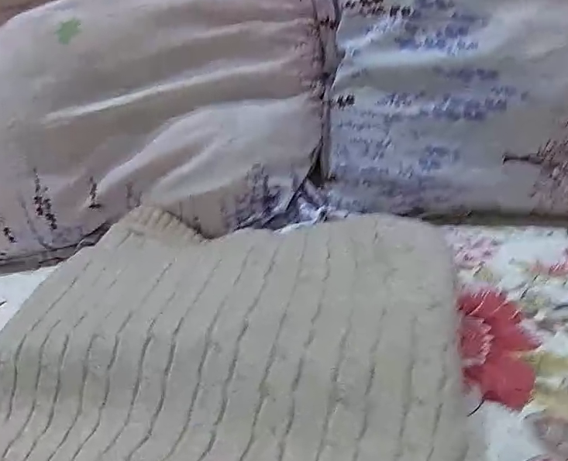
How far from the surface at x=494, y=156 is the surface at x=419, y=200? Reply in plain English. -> About 0.069 meters apart.
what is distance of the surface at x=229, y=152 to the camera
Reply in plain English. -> The depth is 0.368 meters.
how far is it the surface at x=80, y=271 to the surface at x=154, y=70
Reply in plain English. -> Just about 0.179 meters.
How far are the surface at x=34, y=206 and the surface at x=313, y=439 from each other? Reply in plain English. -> approx 0.355 meters
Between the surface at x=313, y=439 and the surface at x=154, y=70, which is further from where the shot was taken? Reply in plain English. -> The more distant is the surface at x=154, y=70.
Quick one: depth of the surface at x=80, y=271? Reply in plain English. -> The depth is 0.267 meters.
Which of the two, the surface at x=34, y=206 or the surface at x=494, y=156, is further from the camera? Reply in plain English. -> That's the surface at x=34, y=206.
